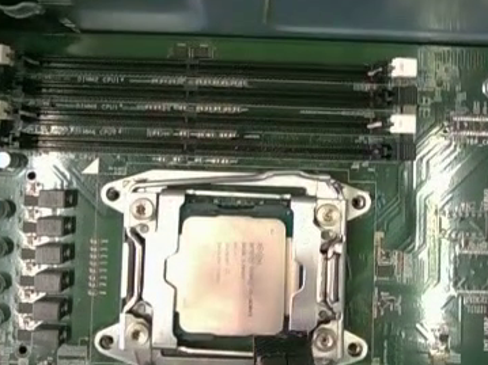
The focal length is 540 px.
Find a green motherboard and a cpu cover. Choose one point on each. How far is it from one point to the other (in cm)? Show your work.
Green motherboard: at (472, 223), depth ~ 20.8 cm
Cpu cover: at (330, 273), depth ~ 20.0 cm
Offset across the image ~ 5.9 cm
Depth offset = 20.8 - 20.0 = 0.8 cm
Distance = sqrt(offset across the image**2 + depth offset**2) = sqrt(5.9**2 + 0.8**2) = 6.0 cm
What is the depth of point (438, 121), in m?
0.211
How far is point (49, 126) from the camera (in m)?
0.205
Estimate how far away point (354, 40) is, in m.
0.211
